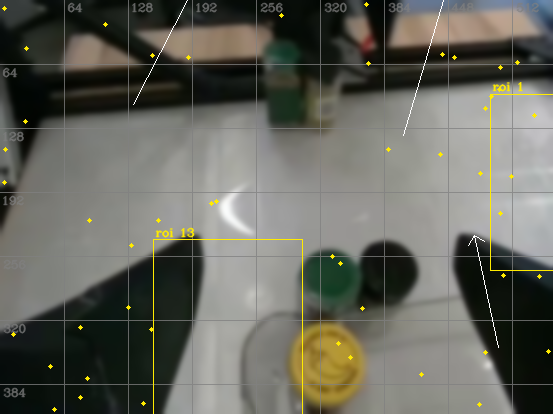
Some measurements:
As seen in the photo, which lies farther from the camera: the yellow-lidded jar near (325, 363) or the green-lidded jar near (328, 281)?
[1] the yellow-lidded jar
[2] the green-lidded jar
2

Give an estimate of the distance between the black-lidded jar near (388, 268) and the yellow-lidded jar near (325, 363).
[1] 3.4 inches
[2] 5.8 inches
1

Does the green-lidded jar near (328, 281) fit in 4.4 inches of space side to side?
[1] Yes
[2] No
1

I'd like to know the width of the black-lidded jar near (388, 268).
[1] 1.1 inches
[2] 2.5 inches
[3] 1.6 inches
3

